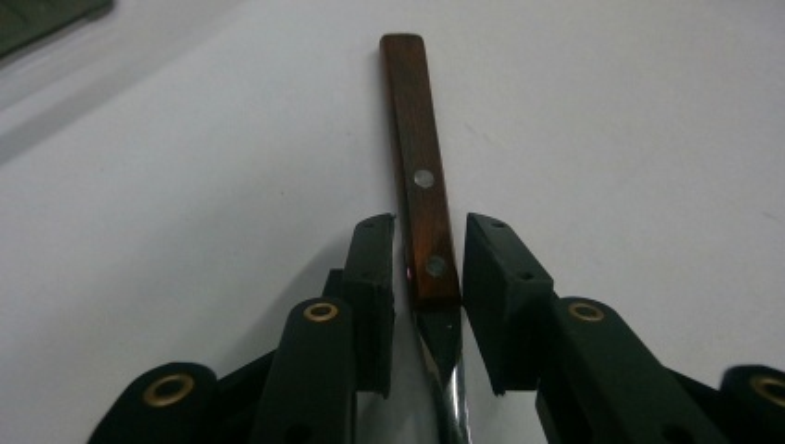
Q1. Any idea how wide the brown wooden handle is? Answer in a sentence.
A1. The width across the brown wooden handle works out to 0.5 in.

